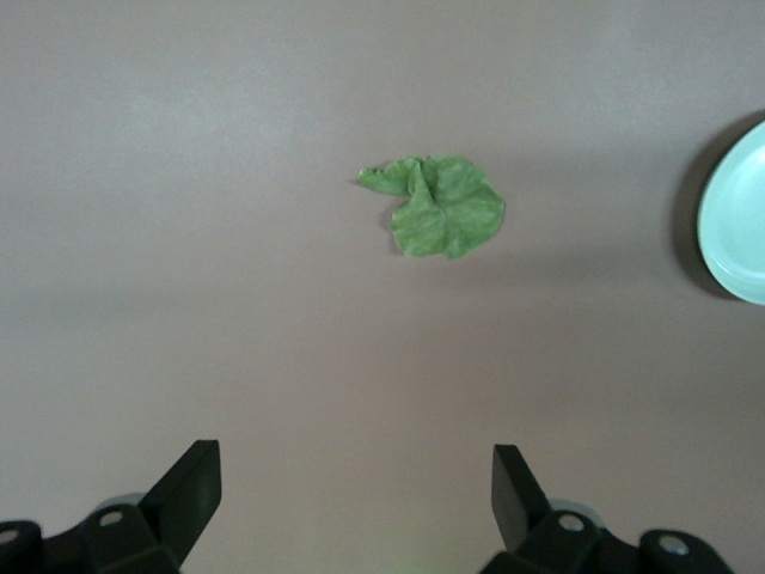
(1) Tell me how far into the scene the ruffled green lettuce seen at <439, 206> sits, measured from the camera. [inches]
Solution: 18.3 inches
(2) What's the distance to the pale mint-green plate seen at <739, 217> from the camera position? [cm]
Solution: 46.8 centimetres
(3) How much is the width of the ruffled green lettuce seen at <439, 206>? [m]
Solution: 0.106 metres
